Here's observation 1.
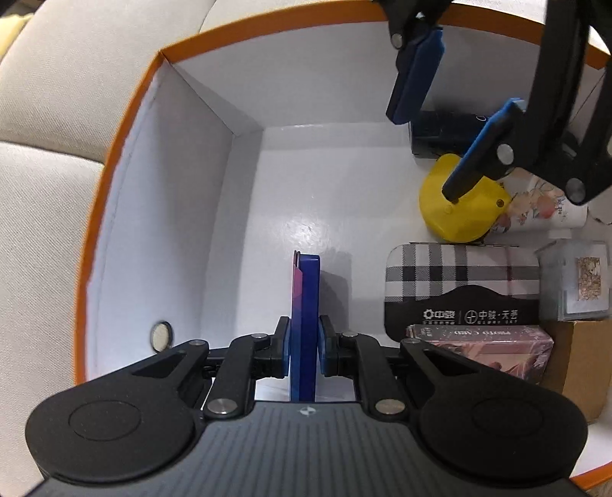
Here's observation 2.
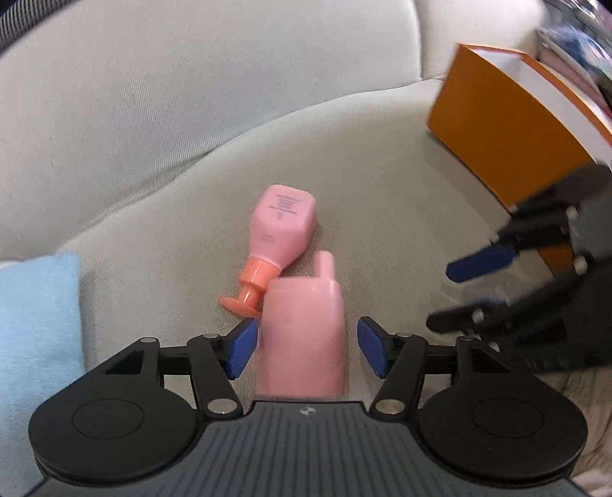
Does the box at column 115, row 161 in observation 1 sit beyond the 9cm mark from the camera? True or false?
true

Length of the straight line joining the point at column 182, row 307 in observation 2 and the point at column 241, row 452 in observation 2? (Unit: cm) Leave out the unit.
19.5

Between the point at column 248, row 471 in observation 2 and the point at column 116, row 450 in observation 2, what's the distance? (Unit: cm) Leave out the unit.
2.8

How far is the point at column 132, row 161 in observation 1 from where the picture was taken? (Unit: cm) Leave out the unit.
13.7

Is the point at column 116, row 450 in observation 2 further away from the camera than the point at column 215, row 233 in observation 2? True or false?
false

